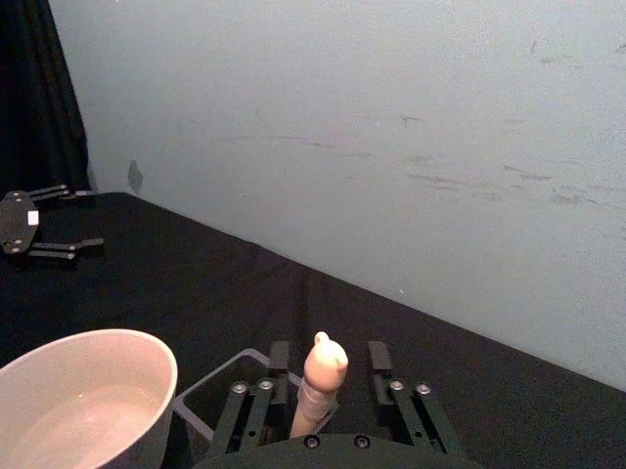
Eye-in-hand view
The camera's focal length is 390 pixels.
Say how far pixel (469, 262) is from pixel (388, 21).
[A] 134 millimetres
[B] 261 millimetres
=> [B] 261 millimetres
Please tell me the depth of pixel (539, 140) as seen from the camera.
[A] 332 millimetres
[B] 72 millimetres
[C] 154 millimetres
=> [A] 332 millimetres
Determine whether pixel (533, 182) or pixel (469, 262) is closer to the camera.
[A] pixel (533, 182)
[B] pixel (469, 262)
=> [A] pixel (533, 182)
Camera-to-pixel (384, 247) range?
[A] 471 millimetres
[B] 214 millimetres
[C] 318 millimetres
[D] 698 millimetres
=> [A] 471 millimetres
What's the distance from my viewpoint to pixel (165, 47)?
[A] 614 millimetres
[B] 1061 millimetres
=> [A] 614 millimetres
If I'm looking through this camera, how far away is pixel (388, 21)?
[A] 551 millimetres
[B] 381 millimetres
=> [B] 381 millimetres
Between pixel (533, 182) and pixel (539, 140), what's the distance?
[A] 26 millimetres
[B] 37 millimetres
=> [B] 37 millimetres
